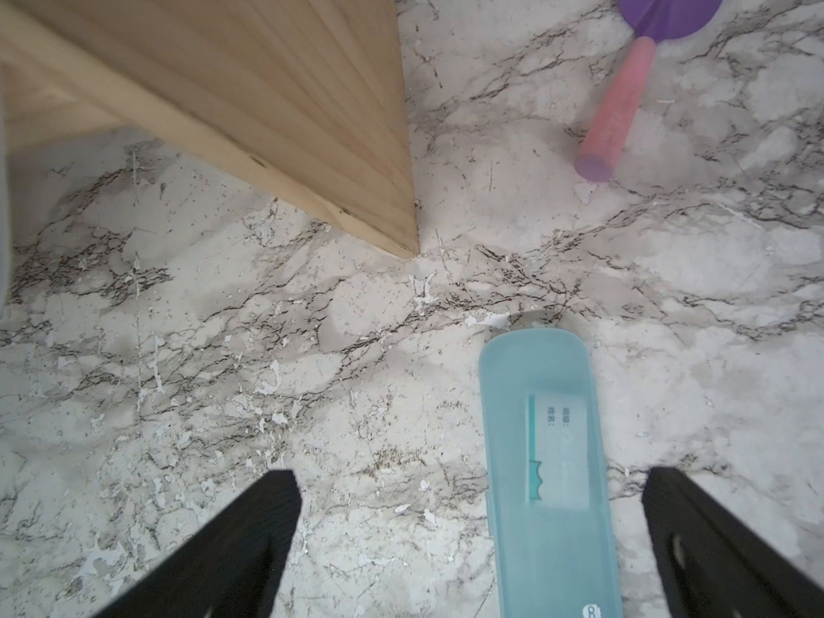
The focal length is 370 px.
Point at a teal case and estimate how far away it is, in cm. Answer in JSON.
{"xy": [548, 500], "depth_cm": 23.9}
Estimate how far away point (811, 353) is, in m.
0.24
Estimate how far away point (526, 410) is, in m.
0.24
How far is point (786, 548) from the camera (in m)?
0.23
